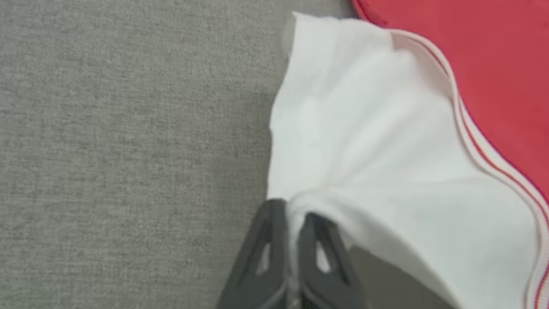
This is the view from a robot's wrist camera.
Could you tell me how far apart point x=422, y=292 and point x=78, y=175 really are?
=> 12.9cm
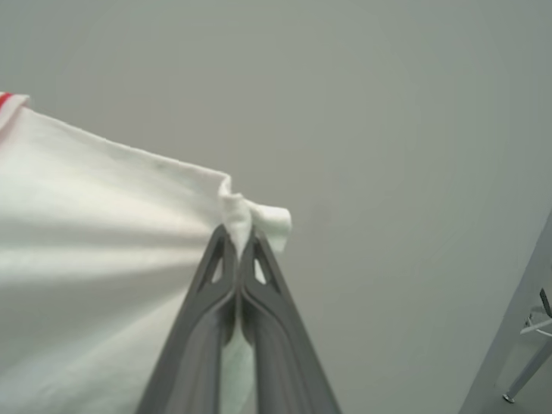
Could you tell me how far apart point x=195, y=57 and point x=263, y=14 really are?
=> 8.1cm
